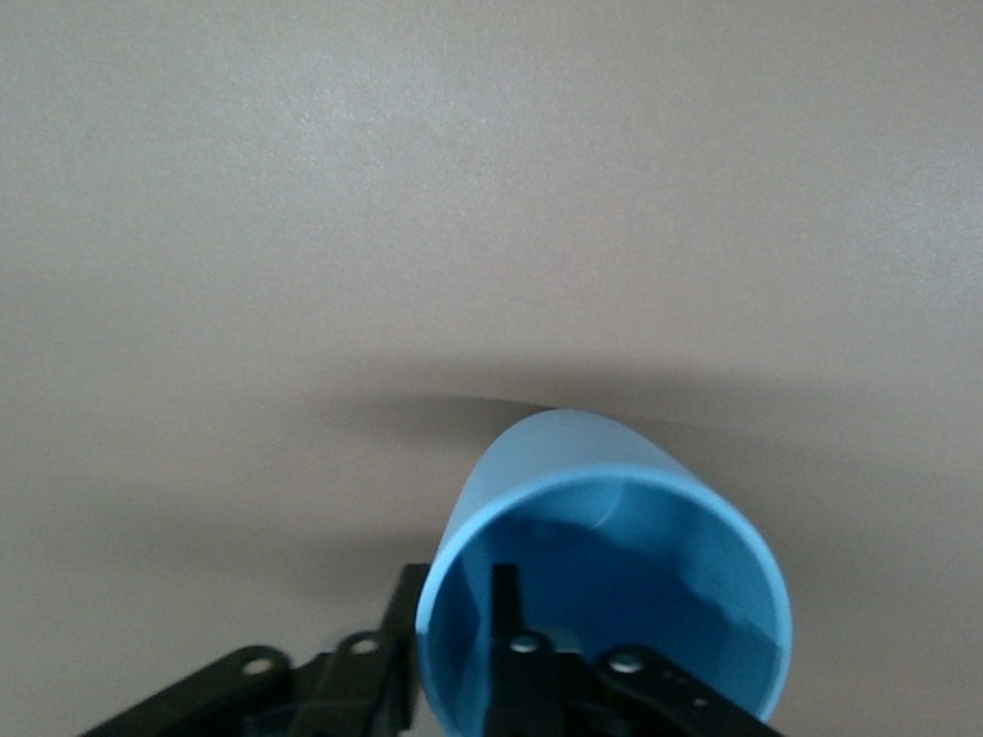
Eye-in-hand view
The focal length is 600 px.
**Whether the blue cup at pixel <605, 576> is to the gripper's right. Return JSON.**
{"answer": true}

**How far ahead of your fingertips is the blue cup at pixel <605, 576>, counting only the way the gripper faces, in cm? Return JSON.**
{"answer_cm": 3.8}

